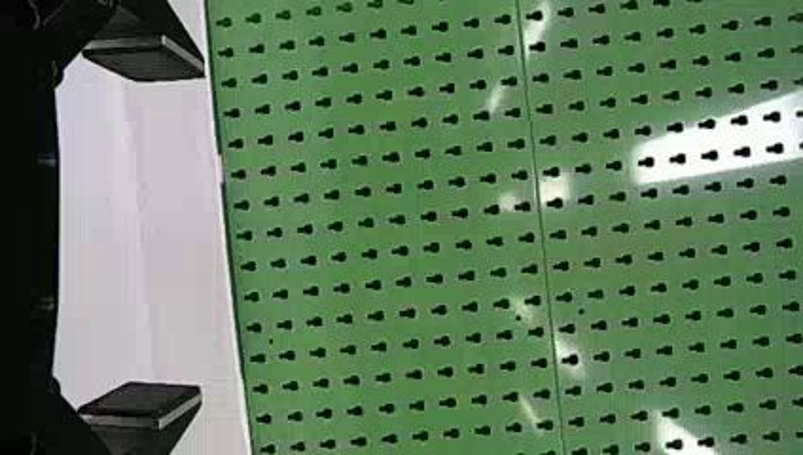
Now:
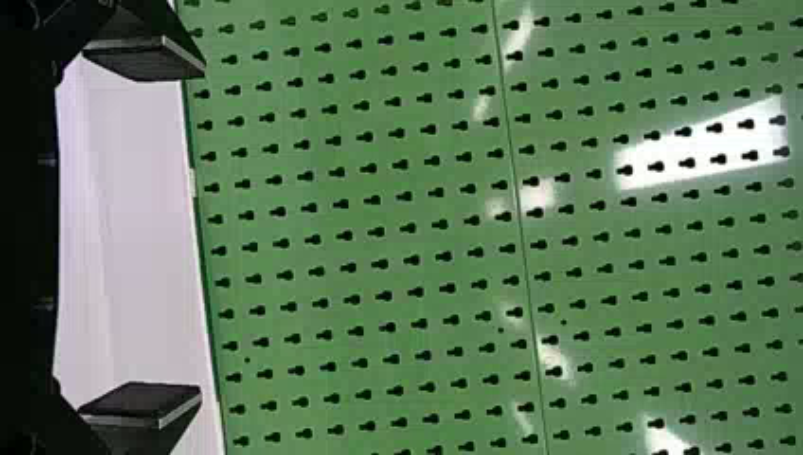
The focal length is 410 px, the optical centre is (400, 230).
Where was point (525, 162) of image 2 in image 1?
[546, 152]
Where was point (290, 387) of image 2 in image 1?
[312, 368]
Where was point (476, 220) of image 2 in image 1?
[496, 210]
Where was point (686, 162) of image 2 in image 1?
[709, 154]
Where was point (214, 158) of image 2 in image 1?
[242, 145]
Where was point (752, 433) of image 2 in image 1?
[768, 425]
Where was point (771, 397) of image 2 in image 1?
[789, 390]
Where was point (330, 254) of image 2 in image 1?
[352, 241]
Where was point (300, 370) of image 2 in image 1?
[321, 352]
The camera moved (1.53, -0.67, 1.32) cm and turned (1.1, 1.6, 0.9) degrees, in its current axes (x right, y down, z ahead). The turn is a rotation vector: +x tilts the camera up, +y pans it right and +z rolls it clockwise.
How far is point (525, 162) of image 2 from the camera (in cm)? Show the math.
Match in image 1: (546, 152)
Lens distortion: small
Without the rotation = (546, 152) rotated by (-1.1, -1.6, -0.9) degrees = (532, 159)
Parallax in x = 532 - 525 = 7 px, too small to triangulate
Estimated depth ≈ 63.8 cm
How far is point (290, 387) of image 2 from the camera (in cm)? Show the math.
Match in image 1: (312, 368)
Lens distortion: small
Without the rotation = (312, 368) rotated by (-1.1, -1.6, -0.9) degrees = (302, 379)
Parallax in x = 302 - 290 = 12 px
Pixels from centre = 302 - 400 = -98 px
Depth = (focal length × move right - pixels from centre × move ahead) / parallax = (410 × 1.53 - (-98) × 1.32) / 12 = (627.3 - (-129.36)) / 12 = 756.66 / 12 = 63.1 cm
